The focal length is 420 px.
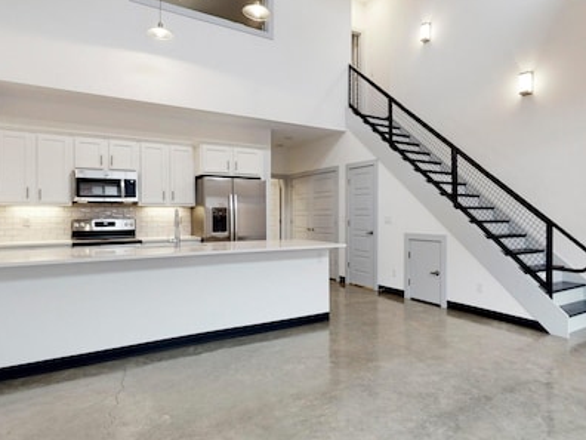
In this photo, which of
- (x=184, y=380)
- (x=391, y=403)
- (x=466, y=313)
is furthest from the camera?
(x=466, y=313)

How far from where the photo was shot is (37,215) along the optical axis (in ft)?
20.2

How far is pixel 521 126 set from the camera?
208 inches

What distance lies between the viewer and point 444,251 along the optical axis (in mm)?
5346

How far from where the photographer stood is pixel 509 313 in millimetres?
4565

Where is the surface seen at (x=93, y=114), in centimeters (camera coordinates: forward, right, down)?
(623, -273, -148)

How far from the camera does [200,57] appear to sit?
5.90 meters

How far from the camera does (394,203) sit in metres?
6.15

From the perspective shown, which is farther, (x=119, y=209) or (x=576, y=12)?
(x=119, y=209)

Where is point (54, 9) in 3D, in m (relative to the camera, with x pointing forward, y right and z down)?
(5.13, -2.69, -2.42)

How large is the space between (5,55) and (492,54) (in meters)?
6.10

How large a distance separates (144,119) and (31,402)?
435cm

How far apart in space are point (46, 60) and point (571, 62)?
6.26 metres

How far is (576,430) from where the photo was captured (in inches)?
90.9

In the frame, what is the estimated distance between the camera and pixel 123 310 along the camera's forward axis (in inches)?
156

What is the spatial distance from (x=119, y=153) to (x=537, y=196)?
5.84m

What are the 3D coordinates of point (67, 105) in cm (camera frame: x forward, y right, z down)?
(604, -299, -155)

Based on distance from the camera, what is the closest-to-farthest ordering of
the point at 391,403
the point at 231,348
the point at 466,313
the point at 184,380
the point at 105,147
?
the point at 391,403
the point at 184,380
the point at 231,348
the point at 466,313
the point at 105,147

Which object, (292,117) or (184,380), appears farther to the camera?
(292,117)

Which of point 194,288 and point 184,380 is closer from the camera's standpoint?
point 184,380

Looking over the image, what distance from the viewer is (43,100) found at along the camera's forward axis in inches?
228

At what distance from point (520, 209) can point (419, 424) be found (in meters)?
3.88

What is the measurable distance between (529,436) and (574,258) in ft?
10.8
